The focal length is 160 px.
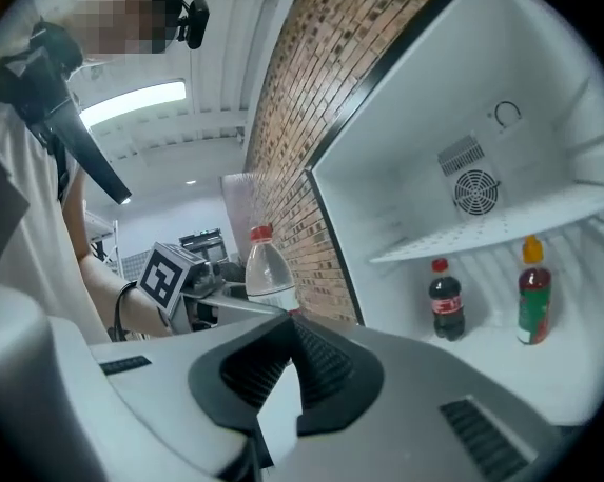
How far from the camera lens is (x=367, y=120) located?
0.569 ft

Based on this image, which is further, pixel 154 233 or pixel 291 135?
pixel 154 233

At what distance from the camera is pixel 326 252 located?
36.58 inches

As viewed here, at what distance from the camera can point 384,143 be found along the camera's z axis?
23.0 cm

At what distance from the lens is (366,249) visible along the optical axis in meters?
0.294

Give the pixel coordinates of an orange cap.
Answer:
(532, 250)

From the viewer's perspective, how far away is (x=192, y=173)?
6.017 feet

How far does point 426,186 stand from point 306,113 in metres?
0.747

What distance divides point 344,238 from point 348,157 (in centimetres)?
14.5

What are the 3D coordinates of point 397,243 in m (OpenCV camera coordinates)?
(0.212, 0.008, 0.325)

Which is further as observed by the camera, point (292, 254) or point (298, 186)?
point (292, 254)

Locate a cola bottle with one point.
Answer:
(447, 301)

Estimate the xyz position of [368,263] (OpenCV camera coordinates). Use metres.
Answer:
(0.126, 0.044, 0.291)

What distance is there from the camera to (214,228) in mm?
4358

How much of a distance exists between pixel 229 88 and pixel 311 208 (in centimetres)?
145.9

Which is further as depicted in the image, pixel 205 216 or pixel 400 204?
pixel 205 216

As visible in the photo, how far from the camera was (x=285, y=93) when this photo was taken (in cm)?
77.5

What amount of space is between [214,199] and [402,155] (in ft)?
16.826

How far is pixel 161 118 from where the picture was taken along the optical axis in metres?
1.046
